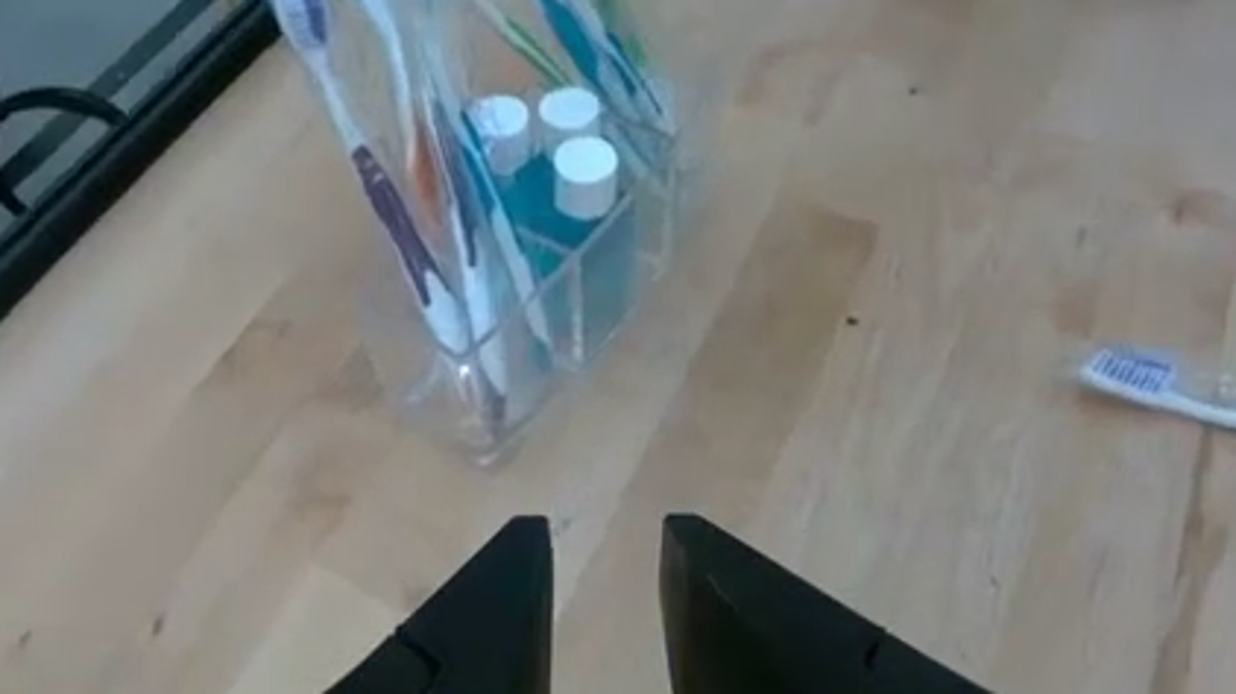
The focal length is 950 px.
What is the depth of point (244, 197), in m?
0.471
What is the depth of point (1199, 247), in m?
0.401
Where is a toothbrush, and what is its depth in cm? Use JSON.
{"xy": [1132, 373], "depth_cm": 36.4}
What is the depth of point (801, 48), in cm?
49.3
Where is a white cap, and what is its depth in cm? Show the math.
Location: (584, 153)
Endpoints: (585, 139), (585, 218)
Apparent span = 218 - 139 = 79 px
Real span ~ 2.8 cm
Depth = focal length * real span / apparent span = 950 * 2.8 / 79 = 33.7 cm
